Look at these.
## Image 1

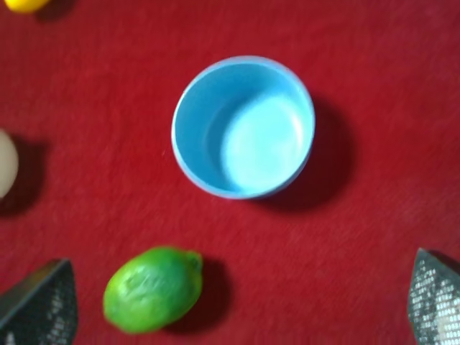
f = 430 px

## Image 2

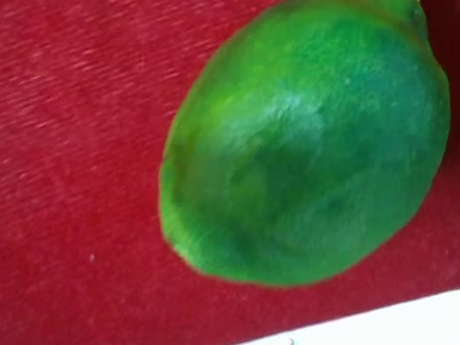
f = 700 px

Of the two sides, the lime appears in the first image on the left.
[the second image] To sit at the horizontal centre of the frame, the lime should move left.
